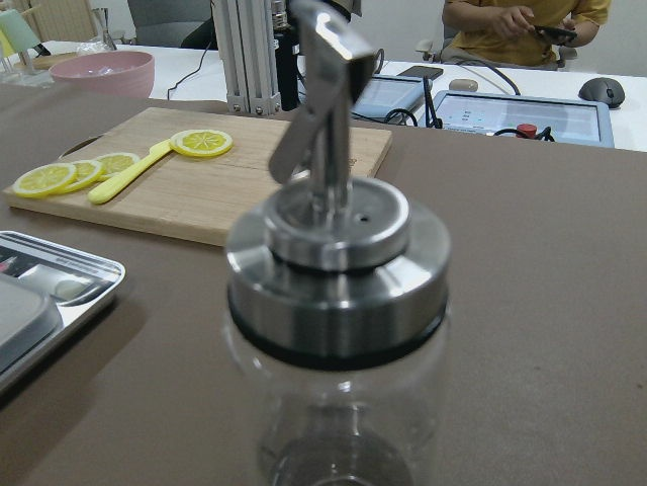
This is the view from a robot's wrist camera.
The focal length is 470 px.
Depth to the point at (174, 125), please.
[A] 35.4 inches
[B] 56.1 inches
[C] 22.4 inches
C
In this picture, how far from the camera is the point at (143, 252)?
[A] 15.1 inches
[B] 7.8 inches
A
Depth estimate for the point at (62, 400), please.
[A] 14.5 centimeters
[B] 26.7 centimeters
B
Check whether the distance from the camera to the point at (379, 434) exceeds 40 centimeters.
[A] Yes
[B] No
B
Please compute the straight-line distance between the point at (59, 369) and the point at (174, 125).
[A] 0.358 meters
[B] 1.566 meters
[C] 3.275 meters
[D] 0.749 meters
A
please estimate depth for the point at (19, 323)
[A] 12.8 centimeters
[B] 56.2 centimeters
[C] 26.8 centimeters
C
